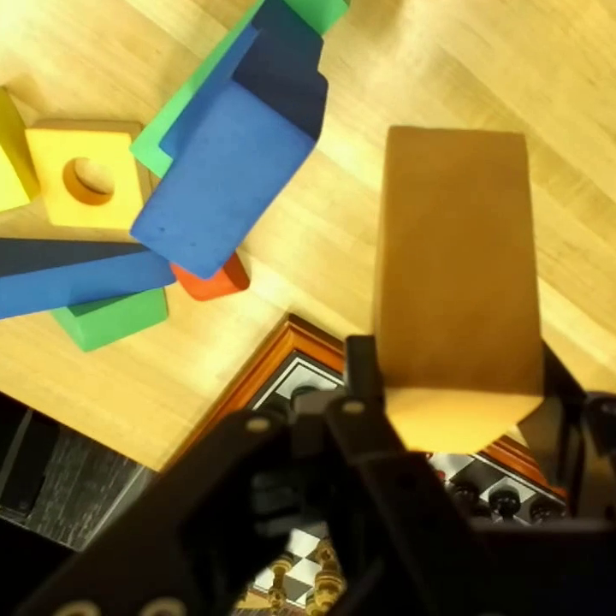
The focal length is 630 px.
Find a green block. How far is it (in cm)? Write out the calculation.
Location: (99, 322)
Endpoints: (66, 331), (167, 310)
Apparent span = √((167 - 66)² + (331 - 310)²) = 103 px
True span ≈ 8.0 cm
Distance from the camera = focal length × true span / apparent span = 630 × 8.0 / 103 = 48.9 cm
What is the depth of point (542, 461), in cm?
14.7
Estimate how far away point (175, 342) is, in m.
0.559
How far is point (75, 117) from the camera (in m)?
0.441
